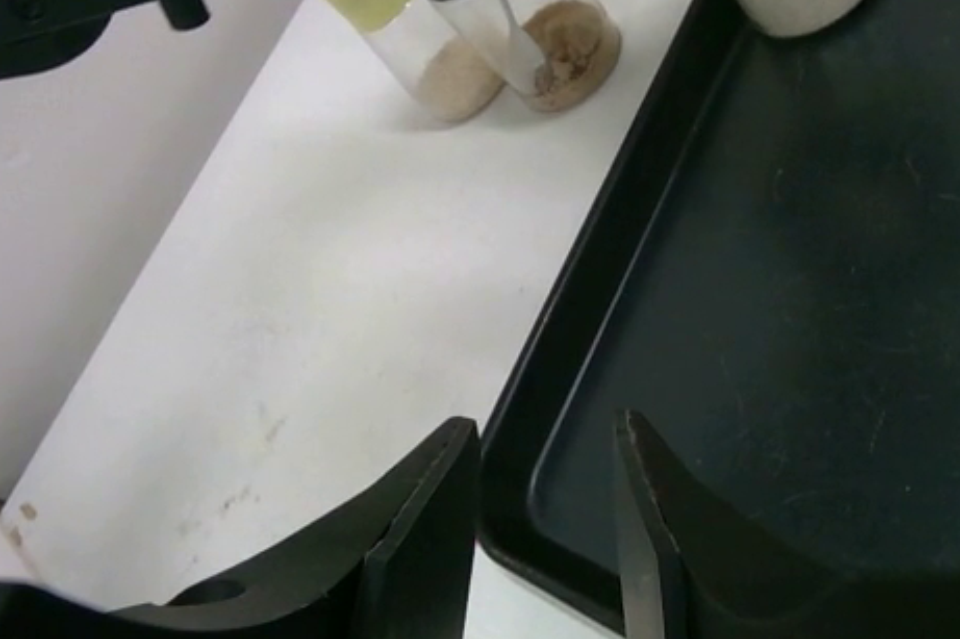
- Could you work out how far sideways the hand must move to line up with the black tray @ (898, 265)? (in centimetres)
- right 12.3 centimeters
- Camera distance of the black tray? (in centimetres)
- 29.2 centimeters
